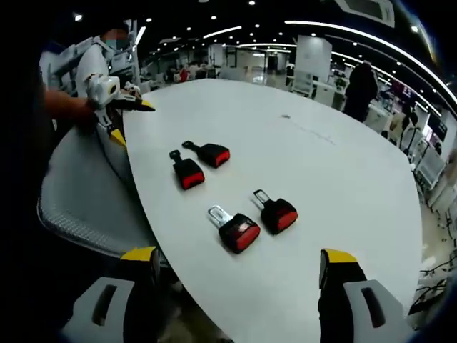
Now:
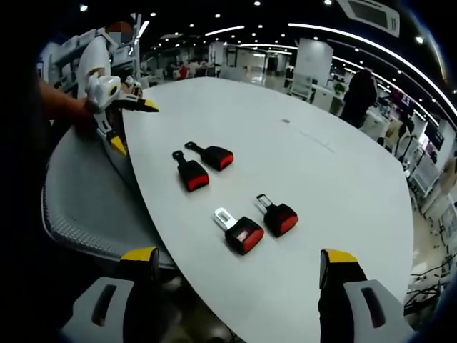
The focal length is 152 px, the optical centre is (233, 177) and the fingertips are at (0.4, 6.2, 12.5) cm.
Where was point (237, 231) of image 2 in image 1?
[231, 229]
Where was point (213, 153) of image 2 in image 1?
[208, 150]
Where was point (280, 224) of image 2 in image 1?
[278, 220]
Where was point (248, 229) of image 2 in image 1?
[242, 226]
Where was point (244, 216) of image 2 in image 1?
[239, 213]
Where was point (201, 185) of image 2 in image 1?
[196, 183]
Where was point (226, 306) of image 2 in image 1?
[220, 306]
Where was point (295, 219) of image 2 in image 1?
[294, 214]
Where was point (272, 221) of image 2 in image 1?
[269, 217]
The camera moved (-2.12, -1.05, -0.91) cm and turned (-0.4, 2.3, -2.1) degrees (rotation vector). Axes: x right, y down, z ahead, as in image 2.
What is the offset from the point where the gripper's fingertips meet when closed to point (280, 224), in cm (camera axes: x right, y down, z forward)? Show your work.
Same point in image 1: (278, 220)
Lens distortion: too large to triangulate
Depth by eye ≈ 23.7 cm
Right of the camera ≈ 8.0 cm
Down from the camera ≈ 7.8 cm
From the fingertips = (right, down, depth) - fingertips = (8.0, 7.8, 23.7) - (0.4, 6.2, 12.5) = (7.6, 1.6, 11.2) cm
Would the fingertips close on that exact spot? no
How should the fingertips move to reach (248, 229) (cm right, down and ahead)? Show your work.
Same point in image 1: (242, 226)
Lens distortion: small
With the camera's turn undone = (242, 226) rotated by (0.4, -2.3, 2.1) degrees = (234, 225)
Disparity in x = 234 - 248 = -14 px
Pixels from centre = 234 - 233 = 1 px
Depth = (focal length × move right - pixels from centre × move ahead) / disparity = (152 × (-2.12) - 1 × (-0.91)) / (-14) = (-322.24 - (-0.91)) / (-14) = -321.33 / (-14) = 23.0 cm
Right of the camera ≈ 2.4 cm
Down from the camera ≈ 8.3 cm
From the fingertips = (right, down, depth) - fingertips = (2.4, 8.3, 23.0) - (0.4, 6.2, 12.5) = (2.0, 2.1, 10.5) cm
Would the fingertips close on that exact spot? no
